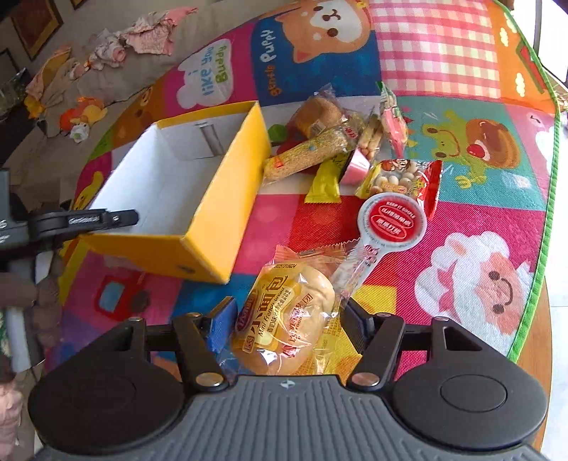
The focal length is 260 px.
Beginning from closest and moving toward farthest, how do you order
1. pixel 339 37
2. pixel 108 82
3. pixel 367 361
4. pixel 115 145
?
pixel 367 361, pixel 339 37, pixel 115 145, pixel 108 82

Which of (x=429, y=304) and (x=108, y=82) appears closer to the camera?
(x=429, y=304)

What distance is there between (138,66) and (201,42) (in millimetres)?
400

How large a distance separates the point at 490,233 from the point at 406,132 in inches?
5.79

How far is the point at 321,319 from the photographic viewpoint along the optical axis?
0.393ft

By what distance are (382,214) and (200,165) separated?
0.25m

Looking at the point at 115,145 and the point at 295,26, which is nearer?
the point at 295,26

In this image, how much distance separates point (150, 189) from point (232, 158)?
0.531ft

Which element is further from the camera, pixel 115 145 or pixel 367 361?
pixel 115 145

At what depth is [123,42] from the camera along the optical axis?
82.7 centimetres

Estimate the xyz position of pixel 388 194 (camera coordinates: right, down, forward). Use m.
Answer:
(0.091, -0.041, 0.230)

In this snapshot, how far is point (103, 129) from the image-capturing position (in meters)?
0.93

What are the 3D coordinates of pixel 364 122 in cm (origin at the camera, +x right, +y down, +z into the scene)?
(8.4, -12.8, 26.4)

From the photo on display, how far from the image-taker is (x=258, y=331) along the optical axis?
0.11 metres

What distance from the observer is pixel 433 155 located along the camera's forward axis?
0.27 meters

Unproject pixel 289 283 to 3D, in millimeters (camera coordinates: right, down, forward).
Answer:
(0, 20, 120)

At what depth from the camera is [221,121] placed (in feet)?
0.95

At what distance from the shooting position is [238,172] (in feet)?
0.78

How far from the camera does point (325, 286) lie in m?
0.12

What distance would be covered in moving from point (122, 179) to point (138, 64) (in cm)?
118.6

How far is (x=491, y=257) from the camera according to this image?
188 mm

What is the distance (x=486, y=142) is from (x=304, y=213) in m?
0.25

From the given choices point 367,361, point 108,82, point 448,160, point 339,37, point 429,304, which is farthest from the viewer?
point 108,82
